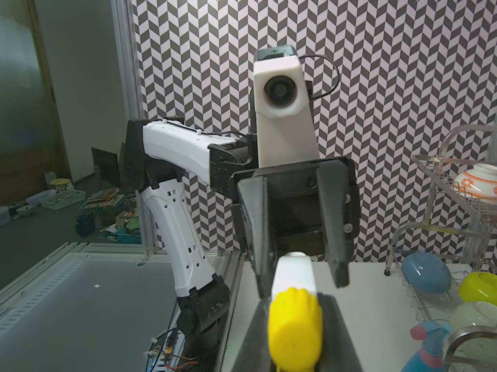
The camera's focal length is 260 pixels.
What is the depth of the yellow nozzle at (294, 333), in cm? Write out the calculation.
Real span ≈ 1.3 cm
Edges: (268, 333), (321, 333)
Span in the image = 321 - 268 = 53 px
Depth = focal length × real span / span in the image = 260 × 1.3 / 53 = 6.4 cm
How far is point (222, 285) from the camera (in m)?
0.499
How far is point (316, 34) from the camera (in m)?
0.647
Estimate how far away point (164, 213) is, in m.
0.460
